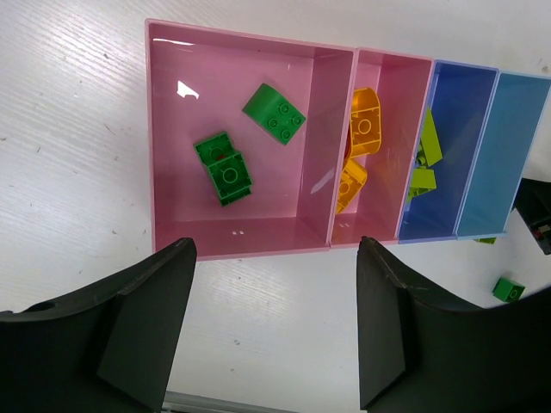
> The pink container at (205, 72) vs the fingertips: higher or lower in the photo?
higher
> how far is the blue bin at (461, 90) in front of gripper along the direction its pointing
about 22.4cm
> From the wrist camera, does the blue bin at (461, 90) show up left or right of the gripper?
right
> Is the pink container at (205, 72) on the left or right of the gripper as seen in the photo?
left
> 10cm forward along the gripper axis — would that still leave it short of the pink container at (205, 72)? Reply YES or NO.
YES
